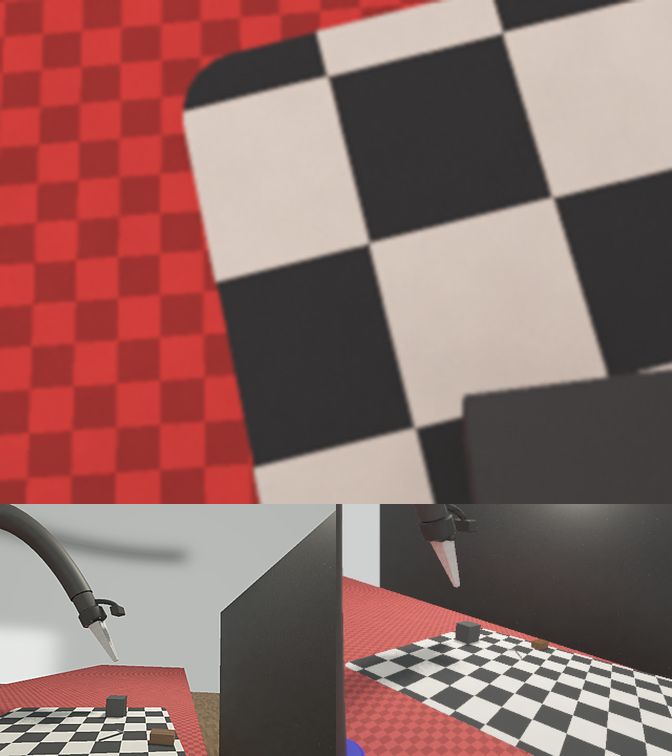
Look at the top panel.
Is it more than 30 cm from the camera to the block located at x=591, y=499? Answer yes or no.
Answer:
no
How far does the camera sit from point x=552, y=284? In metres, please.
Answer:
approx. 0.258 m
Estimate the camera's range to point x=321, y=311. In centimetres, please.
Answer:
approx. 26.2 cm
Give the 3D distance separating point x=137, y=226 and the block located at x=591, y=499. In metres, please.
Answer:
approx. 0.132 m
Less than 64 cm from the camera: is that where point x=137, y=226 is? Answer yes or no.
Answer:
yes
